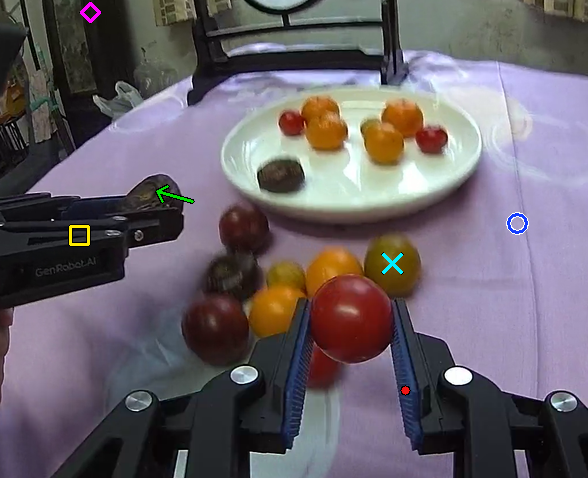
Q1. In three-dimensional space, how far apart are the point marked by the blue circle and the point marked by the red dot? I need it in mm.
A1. 225

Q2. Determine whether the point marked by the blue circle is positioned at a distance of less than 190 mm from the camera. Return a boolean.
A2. false

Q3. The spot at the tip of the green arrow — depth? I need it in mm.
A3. 203

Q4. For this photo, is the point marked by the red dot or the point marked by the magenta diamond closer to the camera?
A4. point marked by the red dot

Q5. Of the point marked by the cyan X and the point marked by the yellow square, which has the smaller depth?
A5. point marked by the yellow square

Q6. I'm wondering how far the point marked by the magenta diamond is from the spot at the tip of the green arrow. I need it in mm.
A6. 1559

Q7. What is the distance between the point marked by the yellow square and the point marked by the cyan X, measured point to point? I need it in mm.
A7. 168

